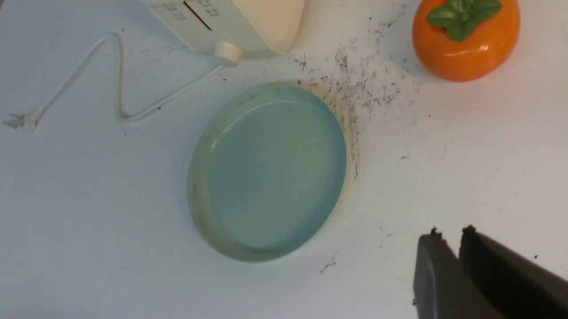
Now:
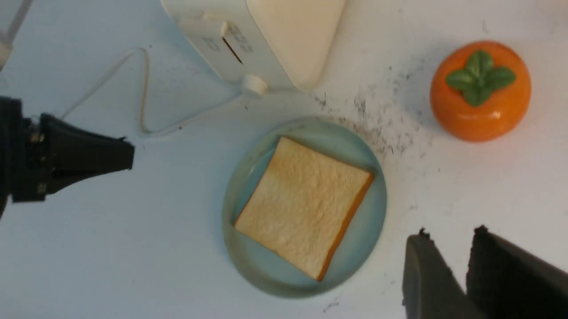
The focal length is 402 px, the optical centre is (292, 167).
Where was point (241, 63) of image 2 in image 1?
[210, 29]
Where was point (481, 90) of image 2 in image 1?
[465, 23]
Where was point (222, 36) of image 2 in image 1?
[184, 1]
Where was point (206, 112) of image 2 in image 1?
[184, 89]
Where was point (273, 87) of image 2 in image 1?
[248, 52]
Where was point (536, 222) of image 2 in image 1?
[537, 159]
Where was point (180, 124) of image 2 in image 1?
[159, 105]
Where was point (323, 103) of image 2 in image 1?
[303, 63]
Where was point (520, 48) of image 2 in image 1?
out of view
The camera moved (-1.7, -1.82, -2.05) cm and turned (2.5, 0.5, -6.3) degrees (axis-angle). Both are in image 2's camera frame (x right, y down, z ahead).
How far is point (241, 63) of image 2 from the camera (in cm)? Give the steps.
In image 1: (210, 29)
Lens distortion: small
With the camera's turn undone = (210, 29) rotated by (-2.5, -0.5, 6.3) degrees = (222, 40)
Parallax in y = 40 - 63 = -23 px
Pixels from centre = 40 - 167 = -127 px
Depth = (focal length · move down - pixels from centre · move ahead) / parallax = (402 · (-1.82) - (-127) · (-2.05)) / (-23) = (-731.64 - 260.35) / (-23) = -991.99 / (-23) = 43.1 cm
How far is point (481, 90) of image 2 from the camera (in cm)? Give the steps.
In image 1: (465, 23)
Lens distortion: small
With the camera's turn undone = (465, 23) rotated by (-2.5, -0.5, 6.3) degrees = (472, 62)
Parallax in y = 62 - 90 = -28 px
Pixels from centre = 62 - 167 = -105 px
Depth = (focal length · move down - pixels from centre · move ahead) / parallax = (402 · (-1.82) - (-105) · (-2.05)) / (-28) = (-731.64 - 215.25) / (-28) = -946.89 / (-28) = 33.8 cm
